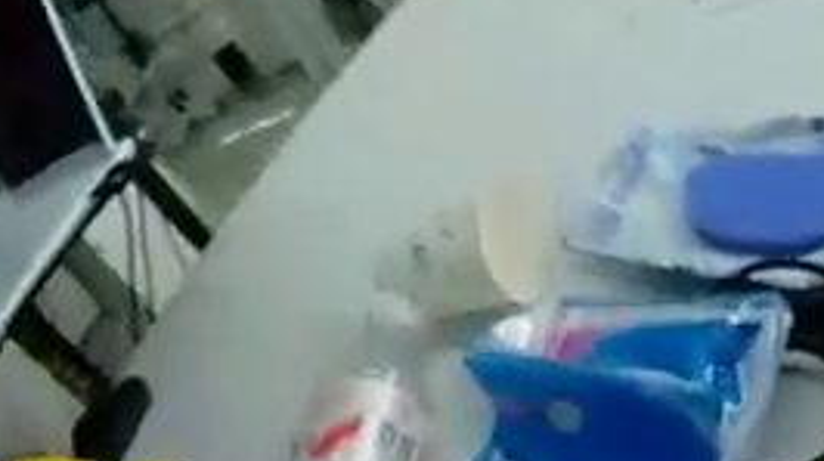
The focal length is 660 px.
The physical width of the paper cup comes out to 5.8 centimetres.
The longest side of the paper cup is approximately 10.2 centimetres.
